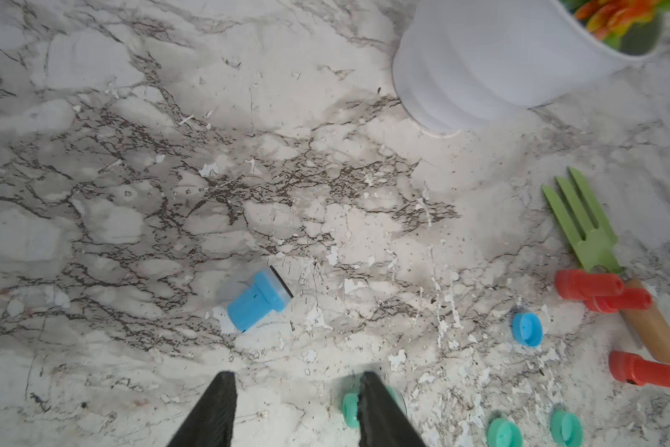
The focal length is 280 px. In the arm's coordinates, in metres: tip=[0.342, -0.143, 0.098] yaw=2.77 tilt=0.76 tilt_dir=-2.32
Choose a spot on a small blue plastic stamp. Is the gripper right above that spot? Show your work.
Small blue plastic stamp: at (268, 295)
Where the gripper would land: (248, 342)
Gap right in the picture ~ 0.008 m
Gap up in the picture ~ 0.027 m
Picture right, in the arm's axes = (cos(yaw), sin(yaw)) = (cos(2.77), sin(2.77)) = (-0.932, 0.363)
Picture up, in the arm's axes = (-sin(yaw), cos(yaw)) = (-0.363, -0.932)
Move = gap right * picture right + gap up * picture up = 0.008 * (-0.932, 0.363) + 0.027 * (-0.363, -0.932) = (-0.017, -0.022) m
Goal = tip + move = (0.342, -0.143) + (-0.017, -0.022) = (0.325, -0.165) m
Distance to move = sqrt((-0.017)**2 + (-0.022)**2) = 0.028 m
Lined up (within 0.02 m)? 0.028 >= 0.02, so no
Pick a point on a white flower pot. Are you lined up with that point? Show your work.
White flower pot: at (494, 49)
Where the gripper would land: (248, 342)
Gap right in the picture ~ 0.119 m
Gap up in the picture ~ 0.153 m
Picture right, in the arm's axes = (cos(yaw), sin(yaw)) = (cos(2.77), sin(2.77)) = (-0.932, 0.363)
Picture up, in the arm's axes = (-sin(yaw), cos(yaw)) = (-0.363, -0.932)
Move = gap right * picture right + gap up * picture up = 0.119 * (-0.932, 0.363) + 0.153 * (-0.363, -0.932) = (-0.166, -0.099) m
Goal = tip + move = (0.342, -0.143) + (-0.166, -0.099) = (0.176, -0.242) m
Distance to move = sqrt((-0.166)**2 + (-0.099)**2) = 0.193 m
Lined up (within 0.02 m)? 0.193 >= 0.02, so no
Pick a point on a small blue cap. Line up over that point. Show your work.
Small blue cap: at (528, 328)
Where the gripper would land: (248, 342)
Gap right in the picture ~ 0.239 m
Gap up in the picture ~ -0.001 m
Picture right, in the arm's axes = (cos(yaw), sin(yaw)) = (cos(2.77), sin(2.77)) = (-0.932, 0.363)
Picture up, in the arm's axes = (-sin(yaw), cos(yaw)) = (-0.363, -0.932)
Move = gap right * picture right + gap up * picture up = 0.239 * (-0.932, 0.363) + (-0.001) * (-0.363, -0.932) = (-0.222, 0.088) m
Goal = tip + move = (0.342, -0.143) + (-0.222, 0.088) = (0.120, -0.055) m
Distance to move = sqrt((-0.222)**2 + 0.088**2) = 0.239 m
Lined up to begin with (within 0.02 m)? 0.239 >= 0.02, so no
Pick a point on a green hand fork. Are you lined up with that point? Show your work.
Green hand fork: at (583, 220)
Where the gripper would land: (248, 342)
Gap right in the picture ~ 0.336 m
Gap up in the picture ~ 0.092 m
Picture right, in the arm's axes = (cos(yaw), sin(yaw)) = (cos(2.77), sin(2.77)) = (-0.932, 0.363)
Picture up, in the arm's axes = (-sin(yaw), cos(yaw)) = (-0.363, -0.932)
Move = gap right * picture right + gap up * picture up = 0.336 * (-0.932, 0.363) + 0.092 * (-0.363, -0.932) = (-0.347, 0.036) m
Goal = tip + move = (0.342, -0.143) + (-0.347, 0.036) = (-0.005, -0.107) m
Distance to move = sqrt((-0.347)**2 + 0.036**2) = 0.349 m
Lined up (within 0.02 m)? 0.349 >= 0.02, so no
